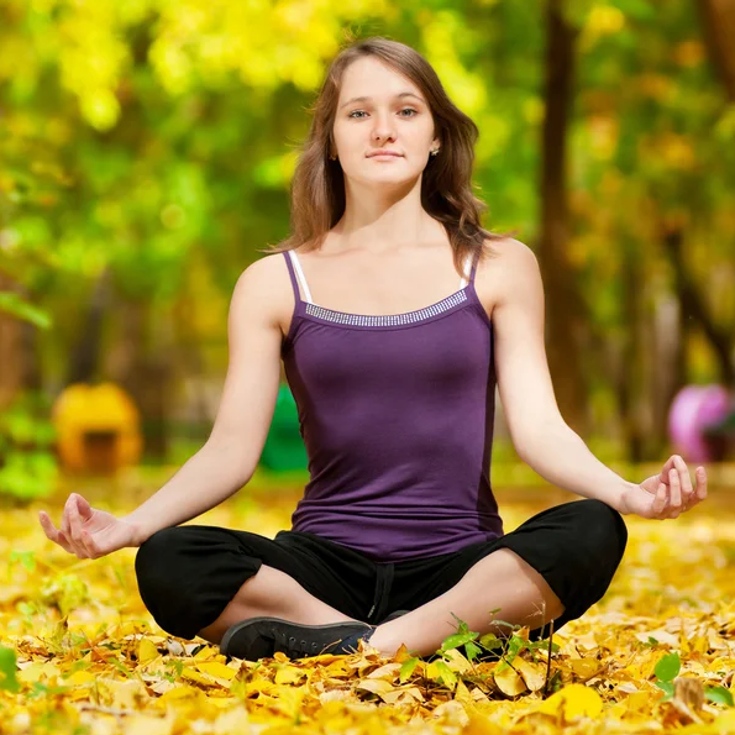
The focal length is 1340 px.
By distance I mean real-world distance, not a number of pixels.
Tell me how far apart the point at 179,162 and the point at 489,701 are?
505 inches

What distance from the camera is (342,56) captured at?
163 inches

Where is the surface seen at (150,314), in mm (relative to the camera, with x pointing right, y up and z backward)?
(-3984, 973, -24565)

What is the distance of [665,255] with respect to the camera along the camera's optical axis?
63.8 feet

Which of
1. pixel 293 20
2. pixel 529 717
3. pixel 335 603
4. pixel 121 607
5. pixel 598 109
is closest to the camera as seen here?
pixel 529 717

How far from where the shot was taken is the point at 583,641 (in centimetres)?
420

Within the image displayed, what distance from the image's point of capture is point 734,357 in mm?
18826

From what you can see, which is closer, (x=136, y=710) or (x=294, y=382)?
(x=136, y=710)

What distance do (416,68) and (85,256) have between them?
1081 cm

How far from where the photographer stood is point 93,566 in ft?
20.3

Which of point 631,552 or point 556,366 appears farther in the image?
point 556,366

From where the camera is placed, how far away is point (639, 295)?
2130 cm

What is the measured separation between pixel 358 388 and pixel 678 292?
1559cm

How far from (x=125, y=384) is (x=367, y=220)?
16.8 metres

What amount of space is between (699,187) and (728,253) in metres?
4.63

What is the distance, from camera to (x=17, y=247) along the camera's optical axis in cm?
744

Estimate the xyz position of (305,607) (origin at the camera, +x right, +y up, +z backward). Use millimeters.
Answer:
(-167, -649, -3631)

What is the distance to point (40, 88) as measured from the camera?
14.7m

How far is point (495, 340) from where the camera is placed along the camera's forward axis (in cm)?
399

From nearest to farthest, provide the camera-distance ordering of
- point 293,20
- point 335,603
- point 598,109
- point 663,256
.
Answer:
point 335,603, point 293,20, point 598,109, point 663,256

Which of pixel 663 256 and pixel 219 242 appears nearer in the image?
pixel 219 242

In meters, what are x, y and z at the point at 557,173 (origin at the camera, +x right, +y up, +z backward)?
(1.76, 1.80, -12.43)

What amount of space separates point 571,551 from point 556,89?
31.7ft
